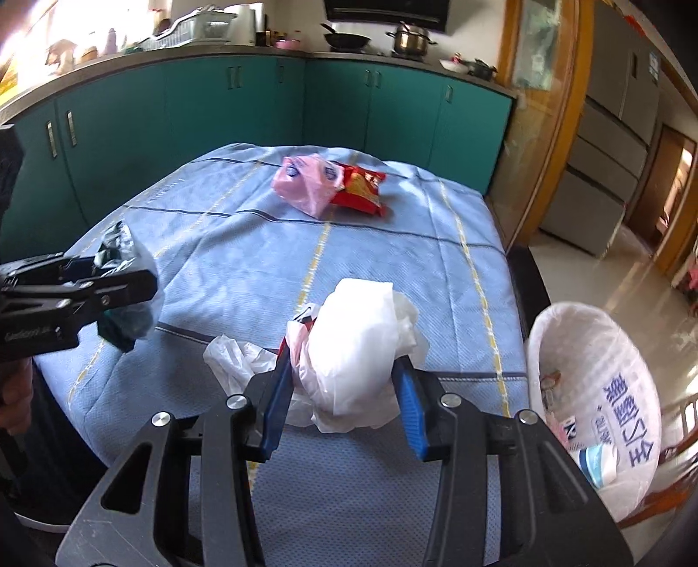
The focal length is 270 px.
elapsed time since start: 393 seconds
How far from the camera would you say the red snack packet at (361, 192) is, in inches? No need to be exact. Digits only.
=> 12
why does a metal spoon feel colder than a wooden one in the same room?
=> metal conducts heat away from your hand faster than wood does.
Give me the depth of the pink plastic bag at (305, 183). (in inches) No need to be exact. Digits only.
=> 11
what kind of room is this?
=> a kitchen
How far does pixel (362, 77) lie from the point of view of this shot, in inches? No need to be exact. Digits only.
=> 49
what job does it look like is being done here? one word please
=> cleaning
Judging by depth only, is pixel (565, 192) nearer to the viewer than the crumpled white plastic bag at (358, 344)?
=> no
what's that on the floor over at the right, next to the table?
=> a lined trash bin
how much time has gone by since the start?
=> 393 seconds
